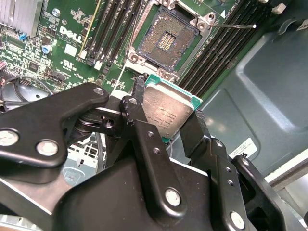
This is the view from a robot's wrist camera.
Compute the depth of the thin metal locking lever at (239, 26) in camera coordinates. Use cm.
20.4 cm
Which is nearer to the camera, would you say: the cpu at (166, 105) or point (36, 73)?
the cpu at (166, 105)
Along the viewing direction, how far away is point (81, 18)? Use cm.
21.1 cm
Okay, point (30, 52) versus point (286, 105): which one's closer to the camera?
point (286, 105)
